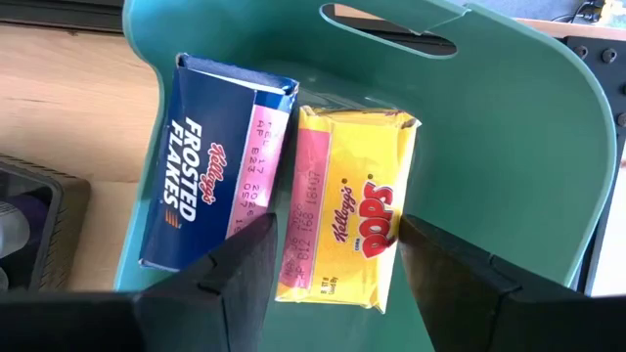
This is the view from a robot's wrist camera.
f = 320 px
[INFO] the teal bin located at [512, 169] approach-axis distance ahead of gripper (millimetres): 47
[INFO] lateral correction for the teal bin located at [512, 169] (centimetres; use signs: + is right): 8.6
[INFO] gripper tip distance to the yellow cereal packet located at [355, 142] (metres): 0.030
